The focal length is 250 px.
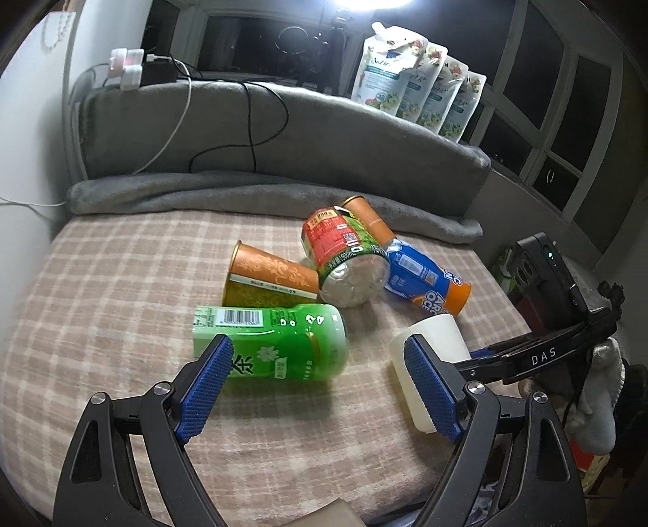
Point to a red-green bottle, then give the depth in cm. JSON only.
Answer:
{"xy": [344, 259], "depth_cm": 24.3}

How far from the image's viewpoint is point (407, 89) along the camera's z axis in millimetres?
424

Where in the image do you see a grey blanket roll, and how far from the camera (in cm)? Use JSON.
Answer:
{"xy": [243, 190], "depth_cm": 36.0}

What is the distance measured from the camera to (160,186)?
315 millimetres

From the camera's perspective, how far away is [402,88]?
16.07 inches

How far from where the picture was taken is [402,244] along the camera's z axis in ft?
1.022

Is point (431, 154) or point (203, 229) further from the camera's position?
point (431, 154)

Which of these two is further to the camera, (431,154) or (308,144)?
(431,154)

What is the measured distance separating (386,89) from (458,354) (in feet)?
1.652

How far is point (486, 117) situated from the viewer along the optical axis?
1.049 meters

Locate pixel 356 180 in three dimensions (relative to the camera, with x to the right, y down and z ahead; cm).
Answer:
(6.7, -16.2, 43.3)

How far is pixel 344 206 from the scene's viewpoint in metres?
0.358

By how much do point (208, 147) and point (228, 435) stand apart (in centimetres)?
38.5

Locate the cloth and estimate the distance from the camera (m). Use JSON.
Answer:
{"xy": [121, 283], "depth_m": 0.222}

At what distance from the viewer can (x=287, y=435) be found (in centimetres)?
17.1

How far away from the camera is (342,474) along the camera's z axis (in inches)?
6.03

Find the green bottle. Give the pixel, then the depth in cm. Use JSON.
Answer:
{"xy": [271, 342], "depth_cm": 17.2}

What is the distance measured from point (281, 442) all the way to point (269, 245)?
9.94 inches

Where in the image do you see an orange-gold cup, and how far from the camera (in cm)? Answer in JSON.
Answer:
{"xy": [267, 280], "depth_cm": 22.0}

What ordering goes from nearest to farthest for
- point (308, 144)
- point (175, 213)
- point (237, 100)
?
point (237, 100), point (175, 213), point (308, 144)

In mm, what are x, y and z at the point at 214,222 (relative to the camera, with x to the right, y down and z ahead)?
(-159, -70, 348)
